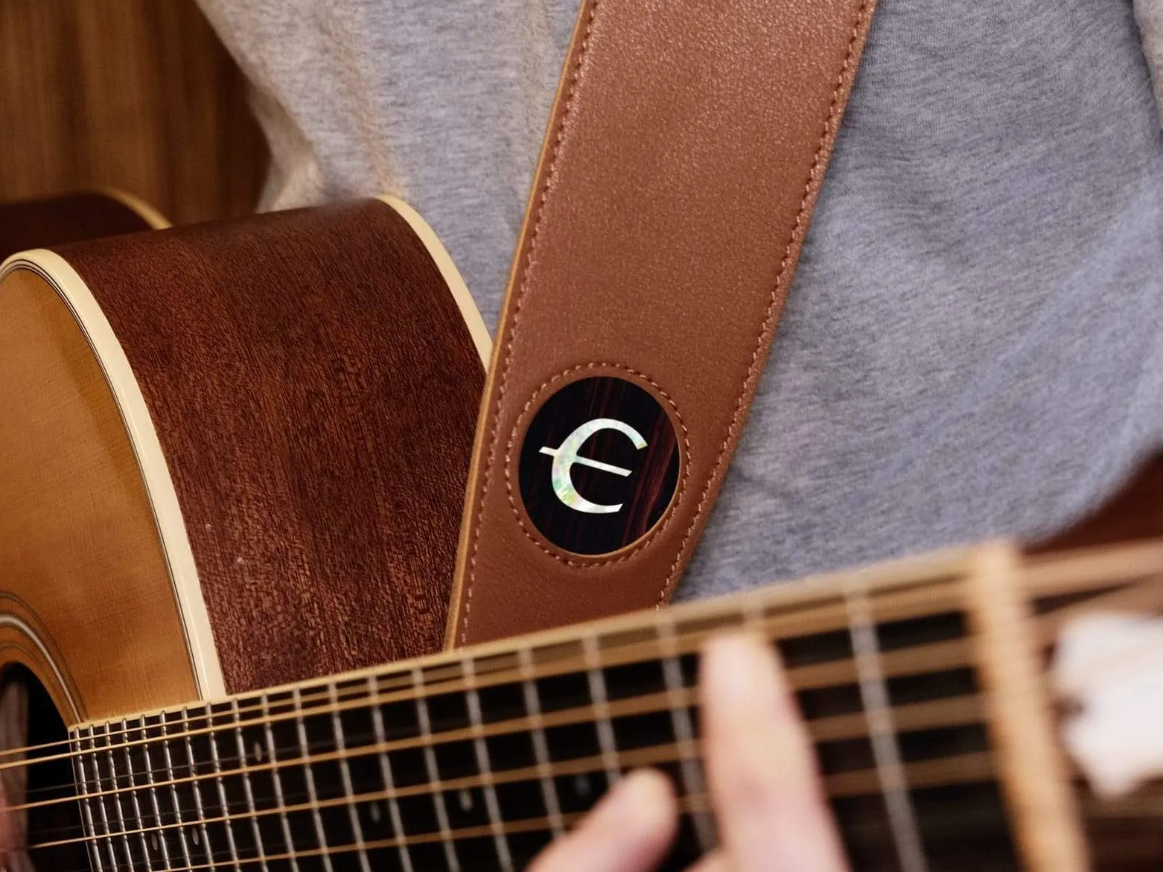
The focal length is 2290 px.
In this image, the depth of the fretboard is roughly 397 mm.
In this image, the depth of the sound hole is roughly 553 mm.
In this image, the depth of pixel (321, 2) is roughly 587 mm.
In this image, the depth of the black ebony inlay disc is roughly 491 mm.
